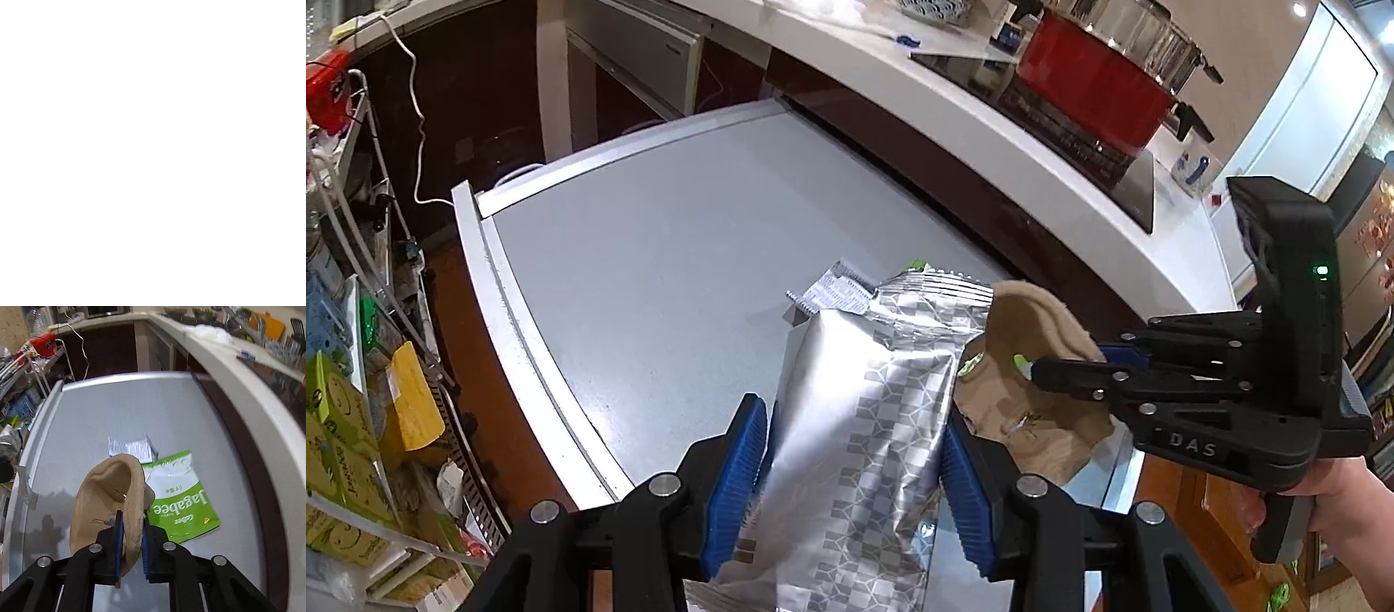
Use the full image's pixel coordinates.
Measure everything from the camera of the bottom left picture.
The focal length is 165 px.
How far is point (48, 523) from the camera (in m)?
0.213
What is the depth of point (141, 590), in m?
0.163
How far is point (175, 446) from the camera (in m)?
0.257
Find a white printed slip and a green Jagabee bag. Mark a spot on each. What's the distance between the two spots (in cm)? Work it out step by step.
White printed slip: at (130, 449), depth ≈ 25.6 cm
Green Jagabee bag: at (179, 494), depth ≈ 20.1 cm
Offset across the image ≈ 8.9 cm
Depth offset = 25.6 - 20.1 = 5.5 cm
Distance = sqrt(offset across the image^2 + depth offset^2) = sqrt(8.9^2 + 5.5^2) = 10.5 cm
